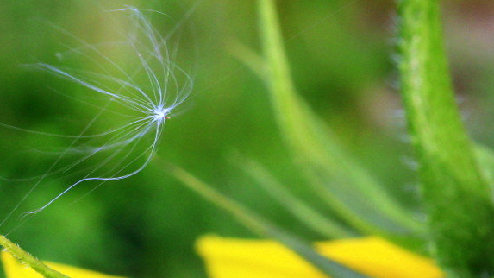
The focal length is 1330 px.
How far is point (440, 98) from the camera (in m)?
0.107
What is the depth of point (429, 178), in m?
0.108
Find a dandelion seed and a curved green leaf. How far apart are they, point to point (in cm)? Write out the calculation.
Dandelion seed: at (120, 104), depth ≈ 11.1 cm
Curved green leaf: at (296, 243), depth ≈ 12.2 cm
Difference across the image ≈ 2.0 cm
Depth difference = 12.2 − 11.1 = 1.1 cm
Straight-line distance = √(difference across the image² + depth difference²) = √(2.0² + 1.1²) = 2.3 cm
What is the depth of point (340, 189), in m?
0.131
